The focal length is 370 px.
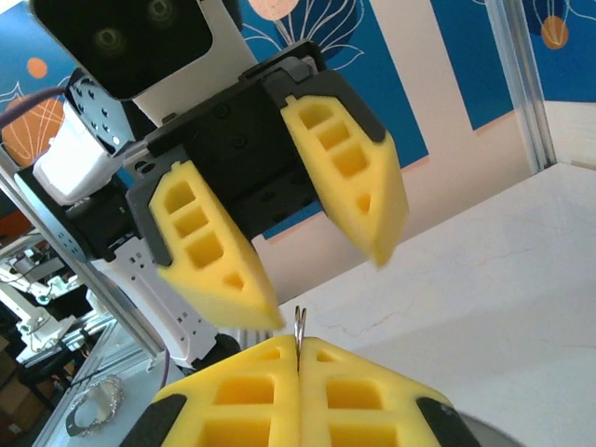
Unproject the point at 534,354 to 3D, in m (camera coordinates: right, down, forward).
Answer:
(0.293, 0.161, 0.446)

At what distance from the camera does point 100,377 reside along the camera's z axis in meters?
0.918

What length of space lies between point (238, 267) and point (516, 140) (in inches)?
35.49

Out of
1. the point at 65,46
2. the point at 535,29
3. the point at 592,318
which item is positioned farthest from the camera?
the point at 535,29

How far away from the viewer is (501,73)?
2.503 feet

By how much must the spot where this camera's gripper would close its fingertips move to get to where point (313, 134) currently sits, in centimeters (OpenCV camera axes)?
(0.4, -6.3, 2.6)

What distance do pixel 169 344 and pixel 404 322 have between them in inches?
14.31

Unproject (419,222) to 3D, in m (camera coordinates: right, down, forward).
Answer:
(0.291, -0.003, 0.862)

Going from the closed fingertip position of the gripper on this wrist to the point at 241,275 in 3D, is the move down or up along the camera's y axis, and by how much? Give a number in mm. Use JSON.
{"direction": "up", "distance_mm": 19}

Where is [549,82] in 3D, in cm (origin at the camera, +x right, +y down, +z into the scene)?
(50.3, -28.0, 71.8)

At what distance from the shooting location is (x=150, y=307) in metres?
0.476

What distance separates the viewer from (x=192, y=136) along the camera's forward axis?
14.3cm

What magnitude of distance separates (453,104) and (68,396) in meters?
1.149

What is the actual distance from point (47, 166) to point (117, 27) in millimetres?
329

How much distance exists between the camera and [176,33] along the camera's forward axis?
0.392ft

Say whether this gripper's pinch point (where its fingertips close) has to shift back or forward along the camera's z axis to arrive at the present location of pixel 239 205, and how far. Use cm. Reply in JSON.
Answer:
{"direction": "forward", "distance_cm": 7.1}

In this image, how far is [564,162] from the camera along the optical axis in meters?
0.786

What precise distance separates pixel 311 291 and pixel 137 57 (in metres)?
0.722

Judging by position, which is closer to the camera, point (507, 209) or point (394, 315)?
point (394, 315)

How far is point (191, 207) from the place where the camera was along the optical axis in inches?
4.66

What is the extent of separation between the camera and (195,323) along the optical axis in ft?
1.682

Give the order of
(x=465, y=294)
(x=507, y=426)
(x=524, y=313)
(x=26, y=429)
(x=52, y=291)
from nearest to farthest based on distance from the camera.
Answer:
(x=507, y=426)
(x=524, y=313)
(x=465, y=294)
(x=52, y=291)
(x=26, y=429)

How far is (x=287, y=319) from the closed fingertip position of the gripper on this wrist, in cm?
68.4

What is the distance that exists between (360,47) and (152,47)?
0.689 metres

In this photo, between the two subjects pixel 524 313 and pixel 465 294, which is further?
pixel 465 294

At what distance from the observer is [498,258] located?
0.618 metres
